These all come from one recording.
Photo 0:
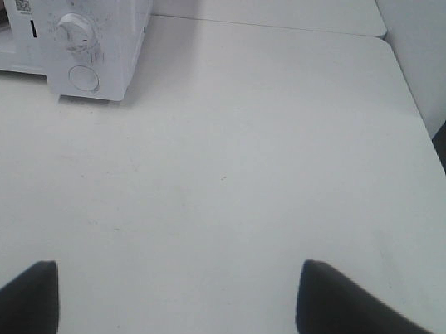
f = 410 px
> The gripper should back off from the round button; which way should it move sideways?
Right
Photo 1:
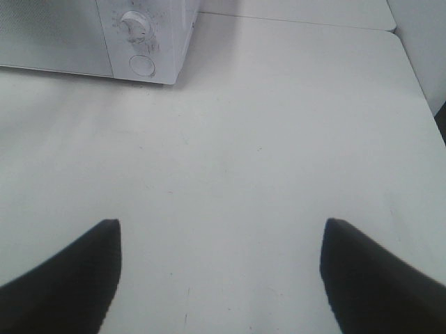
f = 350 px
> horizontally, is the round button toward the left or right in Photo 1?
Left
